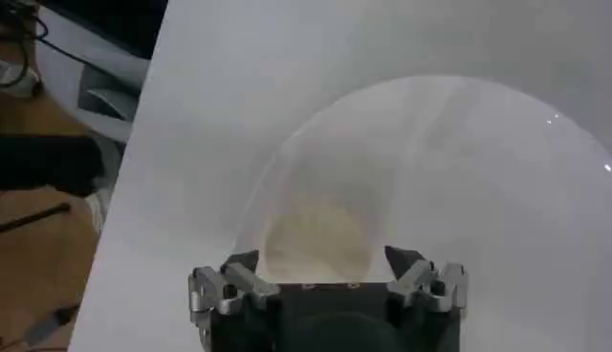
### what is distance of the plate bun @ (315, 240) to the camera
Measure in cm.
25 centimeters.

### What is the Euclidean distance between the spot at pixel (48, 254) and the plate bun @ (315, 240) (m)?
1.17 meters.

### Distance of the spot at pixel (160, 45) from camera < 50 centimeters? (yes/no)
Yes.

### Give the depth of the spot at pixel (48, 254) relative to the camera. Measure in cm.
101 centimeters.

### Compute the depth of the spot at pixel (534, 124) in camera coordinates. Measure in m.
0.23 meters.

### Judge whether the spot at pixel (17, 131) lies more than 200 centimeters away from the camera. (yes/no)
No.

